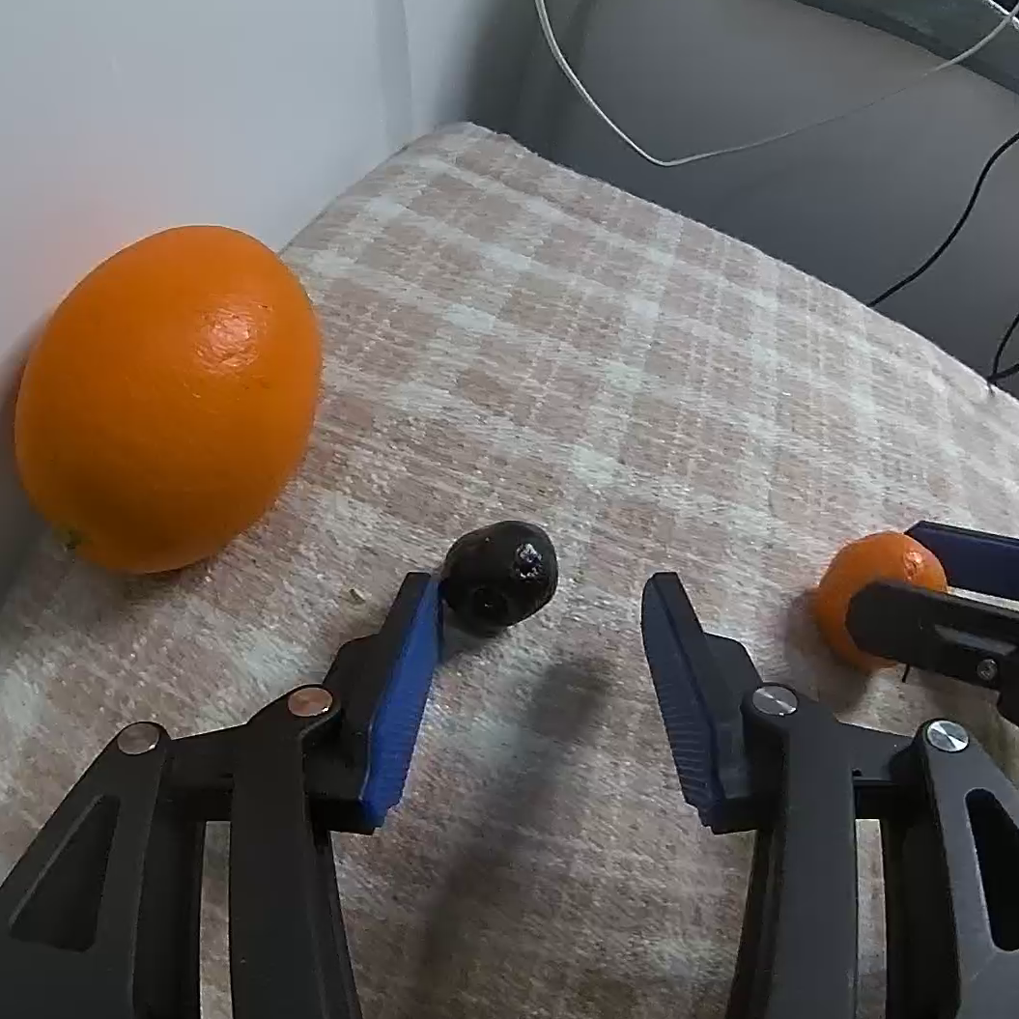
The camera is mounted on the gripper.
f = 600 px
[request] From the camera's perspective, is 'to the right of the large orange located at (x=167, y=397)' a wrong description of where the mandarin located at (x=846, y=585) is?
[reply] no
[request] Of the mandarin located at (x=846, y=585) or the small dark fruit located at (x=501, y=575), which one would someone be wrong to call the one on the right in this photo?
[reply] the small dark fruit
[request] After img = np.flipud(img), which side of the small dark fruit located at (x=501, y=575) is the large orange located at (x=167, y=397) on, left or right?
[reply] left
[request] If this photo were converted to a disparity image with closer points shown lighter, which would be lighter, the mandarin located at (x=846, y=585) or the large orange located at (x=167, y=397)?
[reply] the large orange
